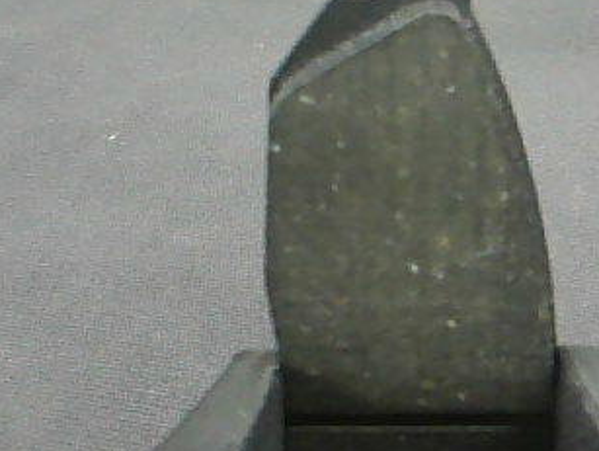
<question>Depth estimate for the spot at column 580, row 22, please.
[1] 313 millimeters [2] 624 millimeters</question>
<answer>2</answer>
<question>400 millimeters: is the spot at column 164, row 135 farther than that from the camera?
[1] Yes [2] No</question>
<answer>1</answer>
<question>distance camera the spot at column 260, row 34
[1] 654 millimeters [2] 436 millimeters</question>
<answer>1</answer>
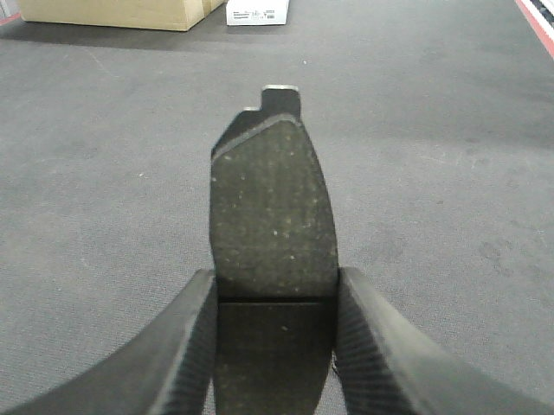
<question>Depth estimate for the spot at column 87, row 256, please.
[1] 1817 millimeters [2] 3634 millimeters [3] 455 millimeters [4] 909 millimeters</question>
<answer>3</answer>
<question>300 millimeters: is the spot at column 112, row 232 farther than that from the camera?
[1] Yes [2] No</question>
<answer>1</answer>
<question>distance camera the spot at column 338, row 40
[1] 476 millimeters [2] 247 millimeters [3] 1775 millimeters [4] 920 millimeters</question>
<answer>4</answer>
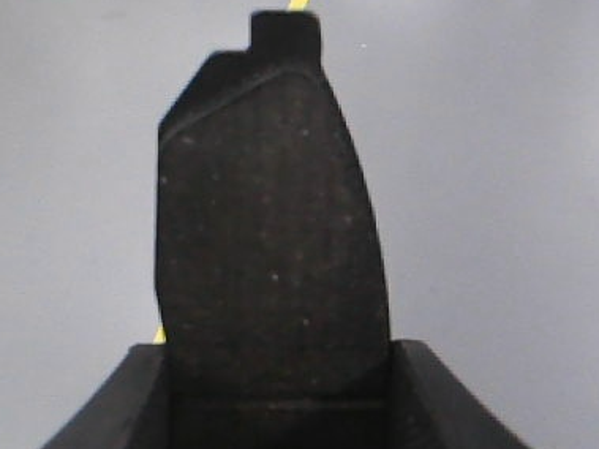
<question>Depth estimate for the spot at column 572, row 71, please.
[1] 601 millimeters [2] 1168 millimeters [3] 2272 millimeters</question>
<answer>3</answer>
<question>2000 millimeters: is the spot at column 516, row 315 farther than that from the camera?
[1] Yes [2] No</question>
<answer>2</answer>
<question>distance camera the spot at column 516, row 269
[1] 1639 millimeters [2] 839 millimeters</question>
<answer>1</answer>
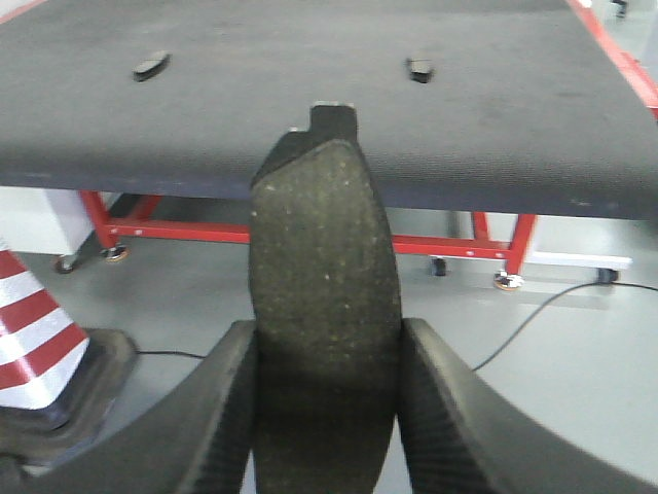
<question>Depth estimate for the spot at column 195, row 276, please.
[1] 3618 millimeters [2] 794 millimeters [3] 1694 millimeters [4] 372 millimeters</question>
<answer>3</answer>
<question>4300 millimeters: is the spot at column 437, row 235 farther than that from the camera?
[1] No [2] Yes</question>
<answer>1</answer>
<question>distance camera the spot at column 96, row 99
[1] 795 millimeters [2] 1135 millimeters</question>
<answer>1</answer>
